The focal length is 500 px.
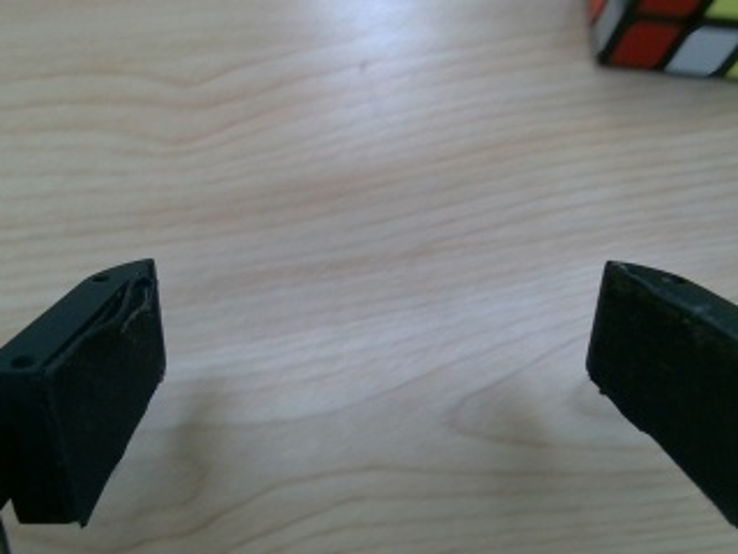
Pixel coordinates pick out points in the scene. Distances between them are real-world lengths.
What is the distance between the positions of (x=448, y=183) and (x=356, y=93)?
0.04 metres

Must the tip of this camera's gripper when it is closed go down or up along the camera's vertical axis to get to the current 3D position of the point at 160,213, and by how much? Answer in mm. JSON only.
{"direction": "up", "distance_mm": 19}

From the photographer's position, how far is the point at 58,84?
155mm

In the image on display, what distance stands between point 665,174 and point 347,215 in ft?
0.31

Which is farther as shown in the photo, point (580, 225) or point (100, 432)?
point (580, 225)

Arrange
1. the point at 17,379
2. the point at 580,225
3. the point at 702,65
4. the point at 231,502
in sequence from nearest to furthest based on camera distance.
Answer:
the point at 17,379 → the point at 231,502 → the point at 580,225 → the point at 702,65

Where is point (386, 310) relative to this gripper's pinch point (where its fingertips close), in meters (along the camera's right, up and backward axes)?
(0.004, -0.006, -0.012)

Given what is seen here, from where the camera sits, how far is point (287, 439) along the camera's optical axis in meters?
0.11

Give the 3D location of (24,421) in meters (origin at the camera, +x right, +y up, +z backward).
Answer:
(-0.043, -0.018, -0.059)

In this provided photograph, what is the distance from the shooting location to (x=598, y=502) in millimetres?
106

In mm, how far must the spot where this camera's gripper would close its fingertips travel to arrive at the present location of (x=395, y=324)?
15

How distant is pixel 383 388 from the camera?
0.11 m

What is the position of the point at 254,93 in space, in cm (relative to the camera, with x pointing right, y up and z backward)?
(-3.7, 5.9, -15.8)

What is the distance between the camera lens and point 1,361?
0.06 metres

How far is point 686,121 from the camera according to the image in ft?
0.54

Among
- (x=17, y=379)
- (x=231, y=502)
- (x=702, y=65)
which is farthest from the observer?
(x=702, y=65)

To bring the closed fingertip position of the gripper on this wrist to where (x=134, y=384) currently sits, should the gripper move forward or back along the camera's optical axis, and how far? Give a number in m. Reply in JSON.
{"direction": "back", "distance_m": 0.031}

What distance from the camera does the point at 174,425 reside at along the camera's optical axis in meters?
0.11

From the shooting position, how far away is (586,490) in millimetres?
107

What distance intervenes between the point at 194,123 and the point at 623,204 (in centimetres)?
12.7

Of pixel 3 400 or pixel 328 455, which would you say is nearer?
pixel 3 400

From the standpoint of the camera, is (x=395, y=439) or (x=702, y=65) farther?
(x=702, y=65)

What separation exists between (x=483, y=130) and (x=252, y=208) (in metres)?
0.07

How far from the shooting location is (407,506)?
102 mm

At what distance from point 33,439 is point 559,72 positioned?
0.580 feet

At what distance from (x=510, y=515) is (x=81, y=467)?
0.265 ft

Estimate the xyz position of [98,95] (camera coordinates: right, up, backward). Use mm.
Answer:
(-87, 58, -153)
